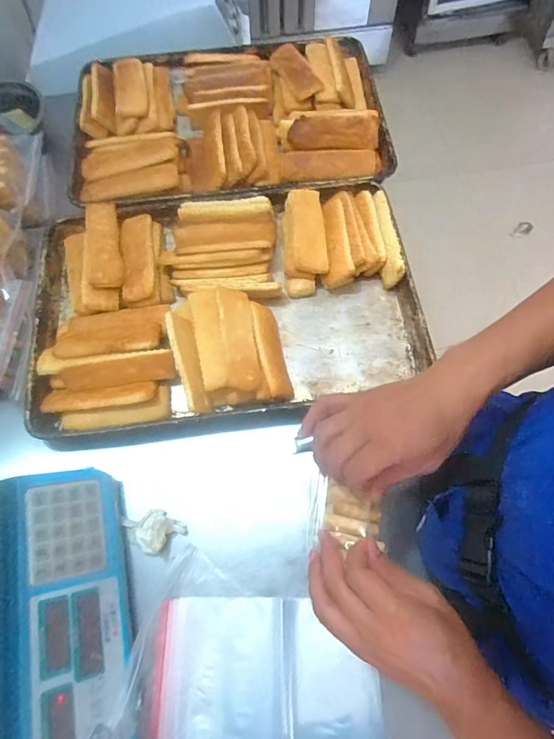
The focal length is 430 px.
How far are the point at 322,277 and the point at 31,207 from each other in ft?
1.76

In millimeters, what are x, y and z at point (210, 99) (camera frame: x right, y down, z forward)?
(-135, -547, 872)

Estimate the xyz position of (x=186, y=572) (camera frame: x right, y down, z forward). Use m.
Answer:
(-0.121, 0.270, 0.574)

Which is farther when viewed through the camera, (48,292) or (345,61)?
(345,61)

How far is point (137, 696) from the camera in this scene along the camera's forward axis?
1.634 feet

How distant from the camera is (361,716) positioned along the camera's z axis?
51.3 centimetres

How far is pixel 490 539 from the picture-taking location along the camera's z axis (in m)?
0.37

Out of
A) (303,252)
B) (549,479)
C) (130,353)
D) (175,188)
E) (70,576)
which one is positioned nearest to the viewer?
(549,479)

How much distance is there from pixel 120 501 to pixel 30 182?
605 mm

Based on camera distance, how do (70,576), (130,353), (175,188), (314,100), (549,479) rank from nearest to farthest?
(549,479) < (70,576) < (130,353) < (175,188) < (314,100)

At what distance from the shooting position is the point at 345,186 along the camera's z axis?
30.32 inches

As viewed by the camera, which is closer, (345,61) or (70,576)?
(70,576)

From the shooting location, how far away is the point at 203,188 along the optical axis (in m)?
0.81

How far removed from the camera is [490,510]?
382 mm

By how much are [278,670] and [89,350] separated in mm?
503

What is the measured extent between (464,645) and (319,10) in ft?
7.79

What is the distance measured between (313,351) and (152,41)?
969mm

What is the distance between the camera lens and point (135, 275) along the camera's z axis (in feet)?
2.28

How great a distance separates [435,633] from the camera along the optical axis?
0.34 metres

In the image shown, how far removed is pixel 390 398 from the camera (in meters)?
0.39

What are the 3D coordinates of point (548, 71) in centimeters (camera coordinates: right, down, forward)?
(125.4, -137.5, 198.7)

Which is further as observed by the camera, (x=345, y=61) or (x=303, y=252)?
(x=345, y=61)

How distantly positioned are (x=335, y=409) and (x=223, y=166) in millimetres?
567
